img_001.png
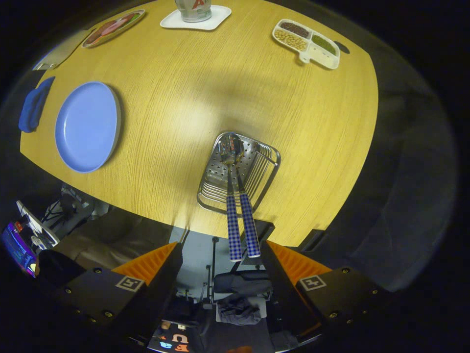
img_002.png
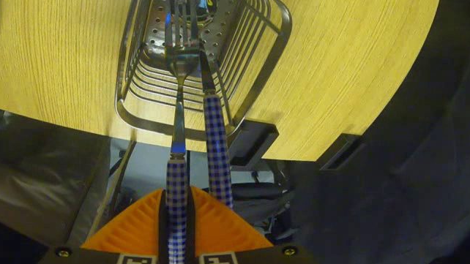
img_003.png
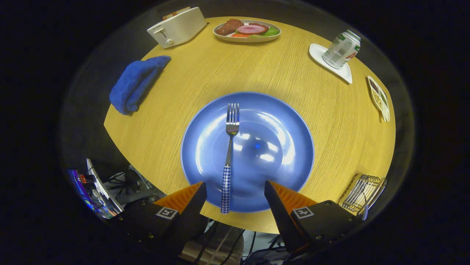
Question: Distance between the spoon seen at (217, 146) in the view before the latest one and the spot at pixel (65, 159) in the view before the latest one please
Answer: about 435 mm

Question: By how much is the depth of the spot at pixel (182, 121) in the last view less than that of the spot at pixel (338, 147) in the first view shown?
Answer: 85 mm

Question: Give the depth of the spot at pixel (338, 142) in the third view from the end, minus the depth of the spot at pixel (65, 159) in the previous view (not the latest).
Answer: -125 mm

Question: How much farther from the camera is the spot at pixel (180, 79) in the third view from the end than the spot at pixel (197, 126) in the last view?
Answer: 46 mm

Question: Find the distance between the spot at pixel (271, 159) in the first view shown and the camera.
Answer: about 281 mm

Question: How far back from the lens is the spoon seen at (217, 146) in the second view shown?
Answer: about 140 mm

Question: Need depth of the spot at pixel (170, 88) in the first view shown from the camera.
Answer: about 223 mm

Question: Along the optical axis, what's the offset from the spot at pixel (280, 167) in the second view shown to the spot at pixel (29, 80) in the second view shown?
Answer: about -846 mm

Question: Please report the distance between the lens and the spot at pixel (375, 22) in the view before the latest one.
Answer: about 215 mm

